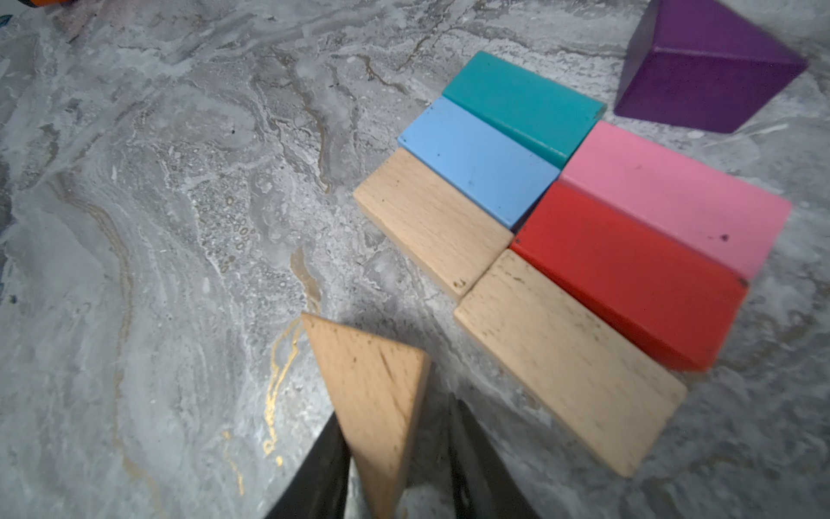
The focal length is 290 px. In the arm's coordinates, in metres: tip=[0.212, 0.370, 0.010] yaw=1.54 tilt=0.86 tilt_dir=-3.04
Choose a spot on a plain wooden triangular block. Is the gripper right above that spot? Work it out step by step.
Plain wooden triangular block: pixel (373, 381)
Going straight down, the gripper lands at: (404, 419)
Offset right in the picture ≈ -0.006 m
Offset up in the picture ≈ 0.011 m
Picture right, in the arm's axes = (cos(yaw), sin(yaw)) = (cos(1.54), sin(1.54)) = (0.031, 1.000)
Picture up, in the arm's axes = (-sin(yaw), cos(yaw)) = (-1.000, 0.031)
Move = offset right × picture right + offset up × picture up = -0.006 × (0.031, 1.000) + 0.011 × (-1.000, 0.031) = (-0.011, -0.006) m
New position = tip + move = (0.212, 0.370) + (-0.011, -0.006) = (0.201, 0.364) m
Length of the move = √((-0.011)² + (-0.006)²) = 0.013 m
Lined up (within 0.02 m)? 0.013 < 0.02, so yes
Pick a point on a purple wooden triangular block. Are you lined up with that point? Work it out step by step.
Purple wooden triangular block: pixel (701, 68)
Going straight down, the gripper lands at: (404, 419)
Offset right in the picture ≈ 0.106 m
Offset up in the picture ≈ 0.105 m
Picture right, in the arm's axes = (cos(yaw), sin(yaw)) = (cos(1.54), sin(1.54)) = (0.031, 1.000)
Picture up, in the arm's axes = (-sin(yaw), cos(yaw)) = (-1.000, 0.031)
Move = offset right × picture right + offset up × picture up = 0.106 × (0.031, 1.000) + 0.105 × (-1.000, 0.031) = (-0.102, 0.109) m
New position = tip + move = (0.212, 0.370) + (-0.102, 0.109) = (0.110, 0.479) m
Length of the move = √((-0.102)² + 0.109²) = 0.149 m
Lined up (within 0.02 m)? 0.149 ≥ 0.02, so no
